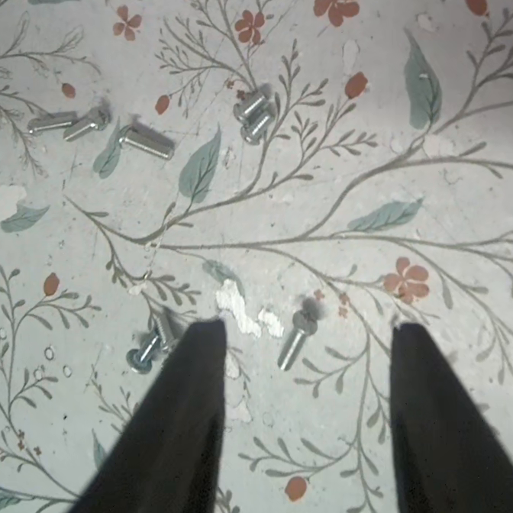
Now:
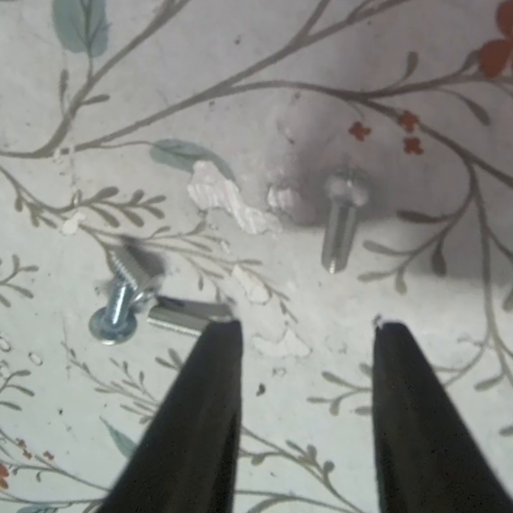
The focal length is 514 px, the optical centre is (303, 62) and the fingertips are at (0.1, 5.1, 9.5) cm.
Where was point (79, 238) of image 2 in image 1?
[138, 299]
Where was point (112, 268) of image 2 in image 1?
[152, 325]
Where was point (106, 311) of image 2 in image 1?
[137, 352]
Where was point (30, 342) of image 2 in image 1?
[69, 358]
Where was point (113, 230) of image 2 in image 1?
[161, 302]
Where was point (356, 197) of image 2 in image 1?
[307, 330]
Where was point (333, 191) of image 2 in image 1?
[296, 322]
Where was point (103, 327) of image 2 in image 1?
[130, 362]
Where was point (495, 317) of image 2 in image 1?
[361, 428]
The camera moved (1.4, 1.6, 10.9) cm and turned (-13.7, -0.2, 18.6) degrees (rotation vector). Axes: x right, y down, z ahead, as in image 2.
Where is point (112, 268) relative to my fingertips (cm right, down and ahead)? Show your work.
Same point in image 1: (152, 325)
Lens distortion: small, but non-square pixels can throw off triangulation
Depth: about 14.0 cm
Right of the camera: about -5.2 cm
Down from the camera: about 5.2 cm
From the fingertips = (right, down, depth) - fingertips = (-5.2, 5.2, 14.0) - (0.1, 5.1, 9.5) = (-5.3, 0.1, 4.5) cm
Between the fingers? no
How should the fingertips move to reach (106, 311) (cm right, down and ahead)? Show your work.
Same point in image 1: (137, 352)
Lens distortion: small, but non-square pixels can throw off triangulation
Depth: about 13.7 cm
Right of the camera: about -5.3 cm
Down from the camera: about 6.2 cm
From the fingertips = (right, down, depth) - fingertips = (-5.3, 6.2, 13.7) - (0.1, 5.1, 9.5) = (-5.4, 1.1, 4.2) cm
Between the fingers? no
